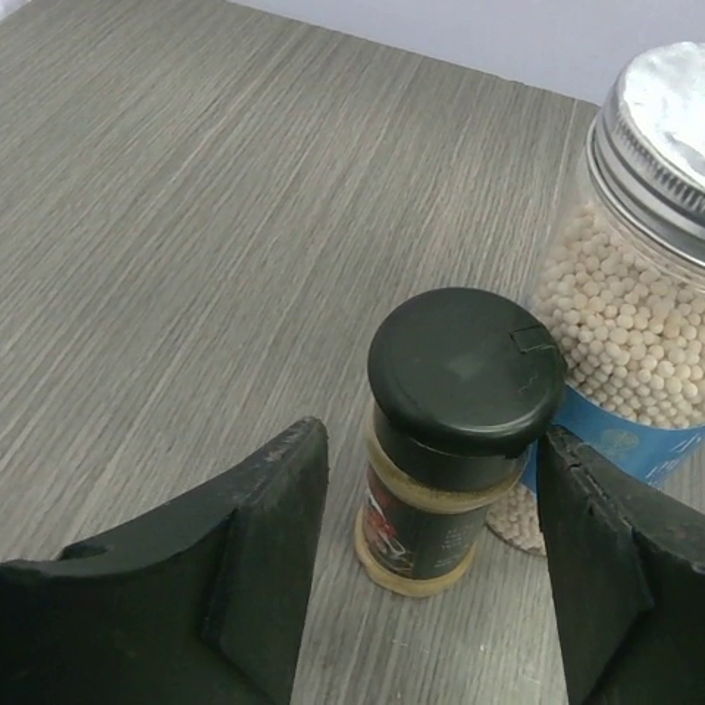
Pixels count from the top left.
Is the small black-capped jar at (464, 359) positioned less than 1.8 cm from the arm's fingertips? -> No.
